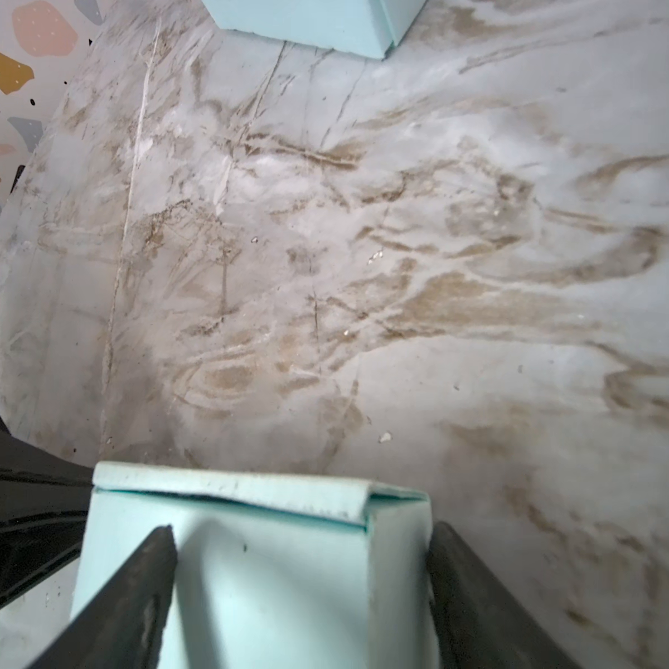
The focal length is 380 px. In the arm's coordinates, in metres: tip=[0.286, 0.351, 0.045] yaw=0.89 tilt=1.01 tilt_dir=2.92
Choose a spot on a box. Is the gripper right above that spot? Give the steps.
Box: pixel (299, 575)
Spot straight below the gripper: (296, 545)
Gap right in the picture ≈ 0.010 m
Gap up in the picture ≈ -0.004 m
Picture right, in the arm's axes = (cos(yaw), sin(yaw)) = (cos(0.89), sin(0.89)) = (0.629, 0.777)
Picture up, in the arm's axes = (-sin(yaw), cos(yaw)) = (-0.777, 0.629)
Move = gap right × picture right + gap up × picture up = 0.010 × (0.629, 0.777) + (-0.004) × (-0.777, 0.629) = (0.009, 0.005) m
Goal = tip + move = (0.286, 0.351) + (0.009, 0.005) = (0.295, 0.356) m
Distance to move = √(0.009² + 0.005²) = 0.010 m
Lined up (within 0.02 m)? 0.010 < 0.02, so yes
